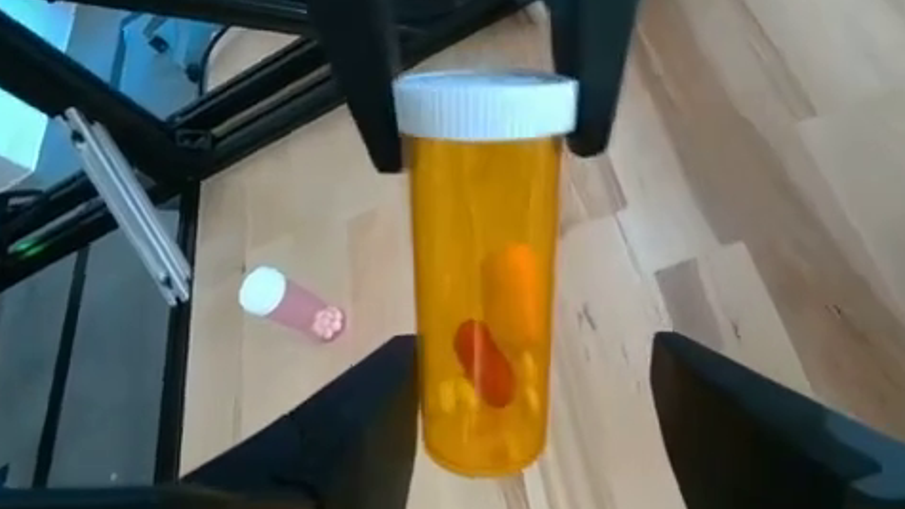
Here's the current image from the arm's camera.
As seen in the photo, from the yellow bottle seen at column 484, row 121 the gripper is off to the right.
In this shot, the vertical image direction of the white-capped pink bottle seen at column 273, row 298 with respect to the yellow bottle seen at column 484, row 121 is down.
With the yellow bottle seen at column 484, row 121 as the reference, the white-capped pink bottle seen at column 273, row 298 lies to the left in the picture.
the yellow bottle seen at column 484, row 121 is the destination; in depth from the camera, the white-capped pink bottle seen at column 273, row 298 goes closer
